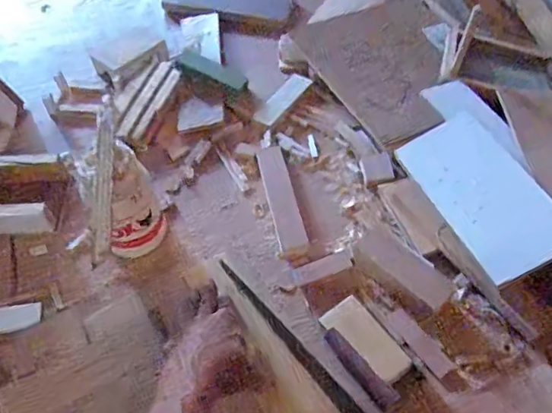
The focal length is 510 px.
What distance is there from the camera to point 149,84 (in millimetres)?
808

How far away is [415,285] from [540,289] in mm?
133

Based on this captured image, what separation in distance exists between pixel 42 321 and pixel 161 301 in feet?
0.46

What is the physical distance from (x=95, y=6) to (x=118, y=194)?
64.2 cm

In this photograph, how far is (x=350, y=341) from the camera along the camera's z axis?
0.55 m

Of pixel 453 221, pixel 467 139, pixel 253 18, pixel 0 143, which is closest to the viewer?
pixel 453 221

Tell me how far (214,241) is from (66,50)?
0.50 meters

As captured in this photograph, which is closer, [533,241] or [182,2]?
[533,241]

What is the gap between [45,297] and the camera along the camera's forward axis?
0.60 m

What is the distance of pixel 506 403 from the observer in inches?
20.59

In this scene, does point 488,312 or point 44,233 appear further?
point 44,233

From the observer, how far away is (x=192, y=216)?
684 mm

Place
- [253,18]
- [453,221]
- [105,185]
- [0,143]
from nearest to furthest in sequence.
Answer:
[105,185] → [453,221] → [0,143] → [253,18]

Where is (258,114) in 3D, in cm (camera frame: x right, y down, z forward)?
(-2.6, -14.2, 77.5)

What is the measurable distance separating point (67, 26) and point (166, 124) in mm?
401

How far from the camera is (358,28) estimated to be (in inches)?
34.96

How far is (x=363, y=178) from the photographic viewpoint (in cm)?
71.1

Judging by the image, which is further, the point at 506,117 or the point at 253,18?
the point at 253,18

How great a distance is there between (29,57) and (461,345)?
0.88 m

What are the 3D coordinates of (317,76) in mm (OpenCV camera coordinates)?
(67, -212, 822)

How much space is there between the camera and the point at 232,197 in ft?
2.30

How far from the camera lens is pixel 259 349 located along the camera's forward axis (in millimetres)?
529

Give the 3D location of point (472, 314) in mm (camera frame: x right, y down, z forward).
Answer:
(225, 124, 579)
